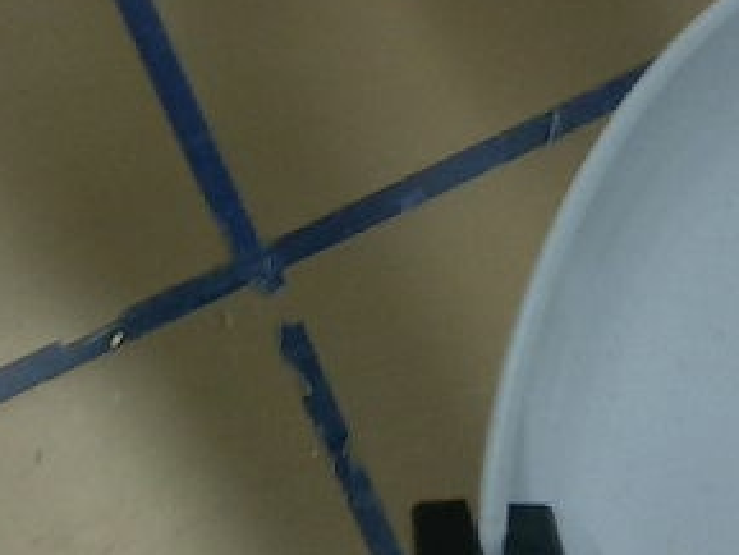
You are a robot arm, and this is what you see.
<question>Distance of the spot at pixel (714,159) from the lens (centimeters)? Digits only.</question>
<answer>20.7</answer>
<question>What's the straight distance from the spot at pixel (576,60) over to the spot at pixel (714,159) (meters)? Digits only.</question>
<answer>0.178</answer>
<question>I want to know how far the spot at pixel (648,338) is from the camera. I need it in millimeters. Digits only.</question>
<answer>205</answer>
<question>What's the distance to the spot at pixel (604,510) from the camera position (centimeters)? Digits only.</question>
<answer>19.7</answer>
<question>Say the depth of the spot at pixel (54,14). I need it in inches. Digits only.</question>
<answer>13.4</answer>
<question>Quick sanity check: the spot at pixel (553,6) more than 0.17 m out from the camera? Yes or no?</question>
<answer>yes</answer>
